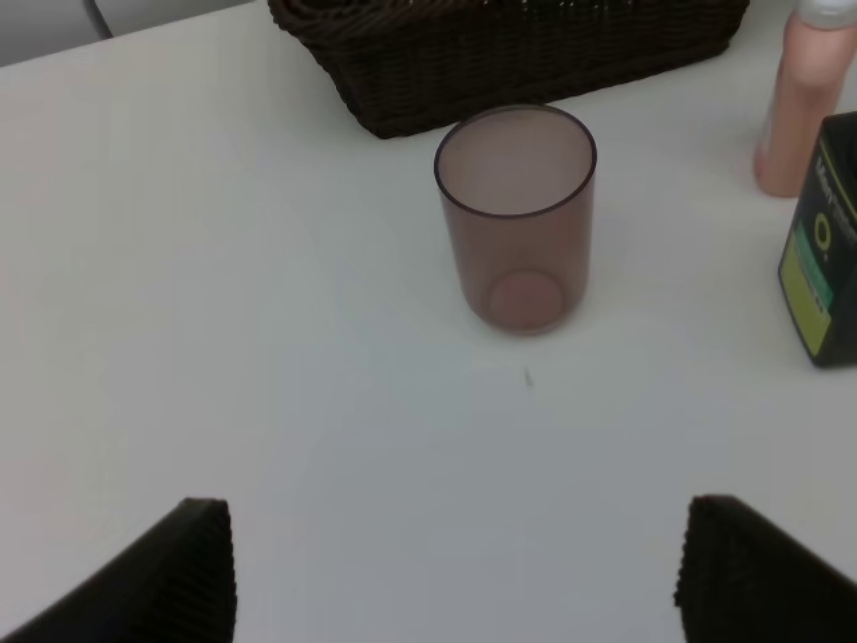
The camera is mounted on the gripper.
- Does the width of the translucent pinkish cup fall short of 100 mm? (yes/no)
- yes
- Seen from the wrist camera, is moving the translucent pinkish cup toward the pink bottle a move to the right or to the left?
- right
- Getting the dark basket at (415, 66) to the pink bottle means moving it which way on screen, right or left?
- right
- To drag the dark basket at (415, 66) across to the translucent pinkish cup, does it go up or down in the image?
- down
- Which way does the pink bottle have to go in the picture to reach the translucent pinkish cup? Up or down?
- down
